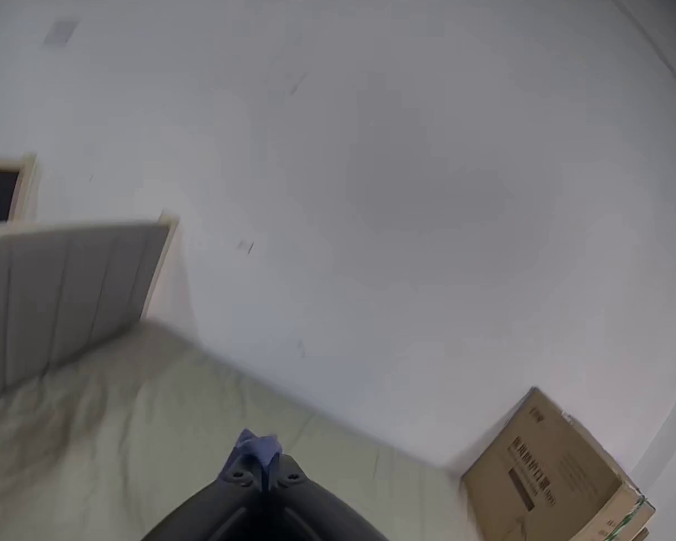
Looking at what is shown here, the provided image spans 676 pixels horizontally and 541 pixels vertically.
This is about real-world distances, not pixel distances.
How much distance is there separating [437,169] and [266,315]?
2.512 ft

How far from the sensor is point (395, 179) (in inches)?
39.86

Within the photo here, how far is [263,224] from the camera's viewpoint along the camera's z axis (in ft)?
3.343

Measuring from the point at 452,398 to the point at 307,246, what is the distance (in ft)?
2.582

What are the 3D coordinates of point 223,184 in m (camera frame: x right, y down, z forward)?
(-0.372, -0.302, 0.996)

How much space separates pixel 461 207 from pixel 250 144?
72.6 cm

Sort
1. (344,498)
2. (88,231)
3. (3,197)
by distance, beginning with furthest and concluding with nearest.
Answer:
(3,197) → (344,498) → (88,231)

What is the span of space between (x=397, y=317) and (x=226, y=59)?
1093mm

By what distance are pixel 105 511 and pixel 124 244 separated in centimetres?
65.1

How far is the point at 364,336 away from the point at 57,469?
0.962 meters

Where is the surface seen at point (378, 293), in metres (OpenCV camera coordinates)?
(0.136, 0.074, 1.058)

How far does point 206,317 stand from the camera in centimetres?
104.9

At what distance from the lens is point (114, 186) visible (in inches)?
38.31

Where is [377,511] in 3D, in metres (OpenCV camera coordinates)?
(0.148, 0.655, 0.702)

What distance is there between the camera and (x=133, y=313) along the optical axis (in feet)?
2.938

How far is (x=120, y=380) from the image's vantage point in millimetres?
640

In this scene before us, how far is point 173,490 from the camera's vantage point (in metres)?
0.449

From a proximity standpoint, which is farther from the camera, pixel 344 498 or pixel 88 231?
pixel 344 498

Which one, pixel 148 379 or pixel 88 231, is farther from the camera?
pixel 148 379

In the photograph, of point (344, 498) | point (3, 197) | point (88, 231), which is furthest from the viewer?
point (3, 197)

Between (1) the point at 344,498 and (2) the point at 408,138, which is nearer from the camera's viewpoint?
(1) the point at 344,498

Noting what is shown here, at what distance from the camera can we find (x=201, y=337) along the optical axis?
1056mm

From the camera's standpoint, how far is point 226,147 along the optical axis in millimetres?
980
